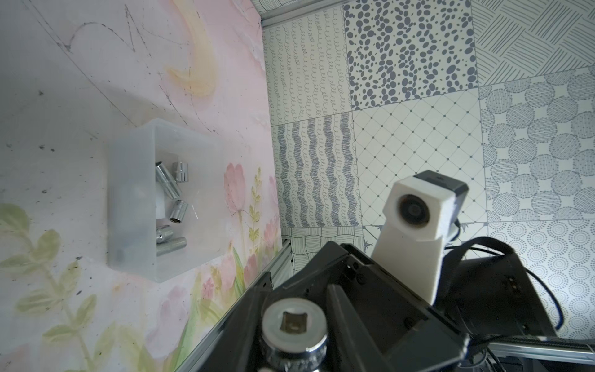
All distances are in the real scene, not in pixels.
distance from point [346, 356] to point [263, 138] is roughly 59.1 centimeters
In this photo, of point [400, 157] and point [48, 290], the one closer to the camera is point [48, 290].
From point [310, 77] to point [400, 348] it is 72.7 centimeters.
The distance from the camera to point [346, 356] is 6.4 centimeters.
